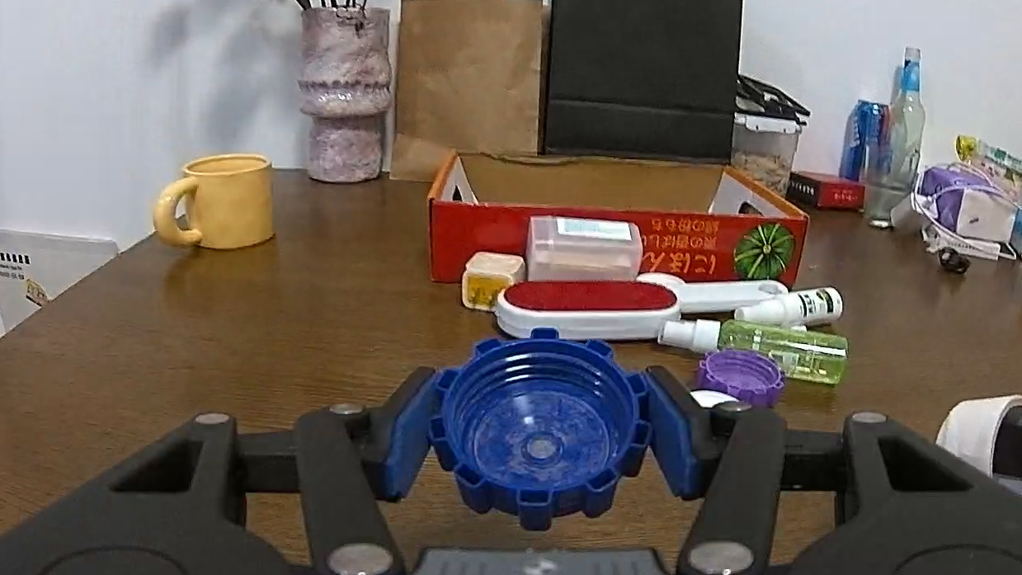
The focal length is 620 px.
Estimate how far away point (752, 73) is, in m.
0.891
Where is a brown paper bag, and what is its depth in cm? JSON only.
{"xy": [470, 52], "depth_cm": 81.8}
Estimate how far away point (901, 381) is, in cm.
37.8
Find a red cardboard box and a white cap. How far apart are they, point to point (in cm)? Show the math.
Red cardboard box: pixel (708, 223), depth ≈ 50.2 cm
White cap: pixel (699, 335), depth ≈ 39.5 cm
Offset across the image ≈ 8.2 cm
Depth offset = 50.2 - 39.5 = 10.7 cm
Straight-line distance = √(offset across the image² + depth offset²) = √(8.2² + 10.7²) = 13.5 cm
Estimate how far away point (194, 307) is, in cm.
42.4
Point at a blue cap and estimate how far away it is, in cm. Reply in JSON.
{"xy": [539, 425], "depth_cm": 14.4}
